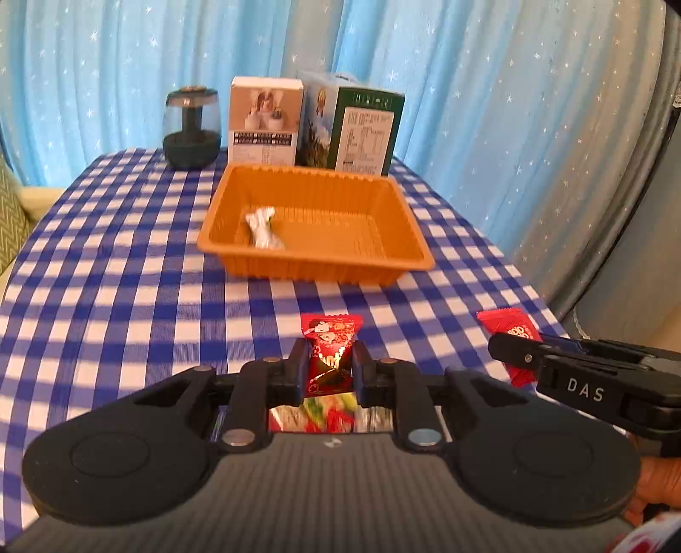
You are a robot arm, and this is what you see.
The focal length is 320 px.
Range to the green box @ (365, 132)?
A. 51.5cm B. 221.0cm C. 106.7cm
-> A
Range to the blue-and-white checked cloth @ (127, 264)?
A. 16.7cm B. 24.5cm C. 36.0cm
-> C
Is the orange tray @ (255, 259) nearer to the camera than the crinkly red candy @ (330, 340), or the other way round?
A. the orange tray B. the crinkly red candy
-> B
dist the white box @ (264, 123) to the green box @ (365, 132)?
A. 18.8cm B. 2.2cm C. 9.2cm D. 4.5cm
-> A
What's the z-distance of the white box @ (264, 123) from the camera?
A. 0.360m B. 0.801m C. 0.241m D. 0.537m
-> D
